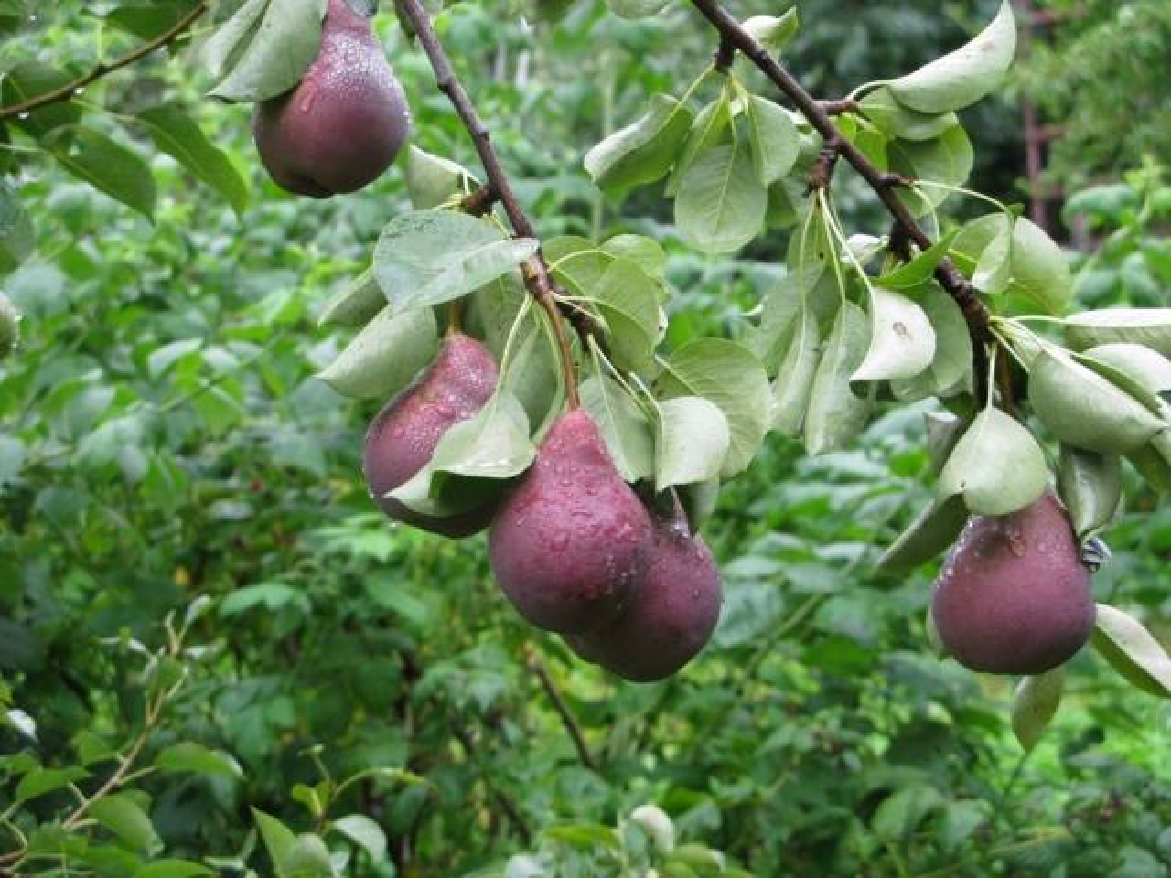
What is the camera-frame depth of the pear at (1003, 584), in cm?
85.1
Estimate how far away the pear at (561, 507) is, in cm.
74.2
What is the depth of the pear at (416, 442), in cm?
81.4
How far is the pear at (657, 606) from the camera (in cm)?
80.8
